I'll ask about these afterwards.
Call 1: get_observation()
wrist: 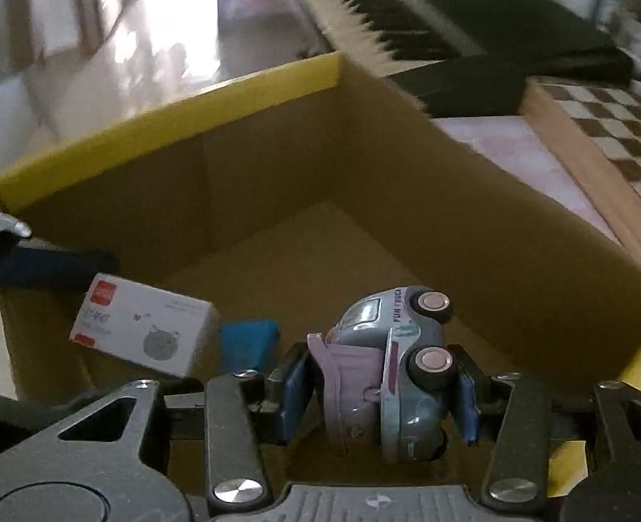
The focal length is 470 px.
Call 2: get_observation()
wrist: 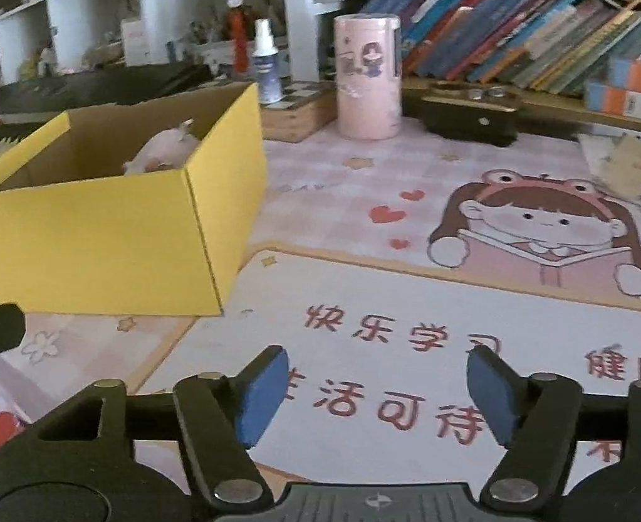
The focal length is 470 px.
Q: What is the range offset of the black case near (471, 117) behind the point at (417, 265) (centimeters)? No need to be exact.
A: About 19 cm.
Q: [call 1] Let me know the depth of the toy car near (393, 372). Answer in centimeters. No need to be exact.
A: About 12 cm.
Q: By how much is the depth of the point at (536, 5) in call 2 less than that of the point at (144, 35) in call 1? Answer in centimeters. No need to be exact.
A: 179 cm.
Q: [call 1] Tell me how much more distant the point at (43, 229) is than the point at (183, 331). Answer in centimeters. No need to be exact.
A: About 5 cm.
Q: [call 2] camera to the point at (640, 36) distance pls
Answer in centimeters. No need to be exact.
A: About 51 cm.
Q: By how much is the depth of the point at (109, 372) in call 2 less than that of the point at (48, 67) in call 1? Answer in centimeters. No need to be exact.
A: 183 cm.
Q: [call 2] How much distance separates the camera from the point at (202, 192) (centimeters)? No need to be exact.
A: About 30 cm.
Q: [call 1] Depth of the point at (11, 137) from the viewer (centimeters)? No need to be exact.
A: About 162 cm.
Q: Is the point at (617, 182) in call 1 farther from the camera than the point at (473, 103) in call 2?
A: No.
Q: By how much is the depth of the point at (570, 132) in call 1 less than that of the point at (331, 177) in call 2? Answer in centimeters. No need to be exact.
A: 15 cm.
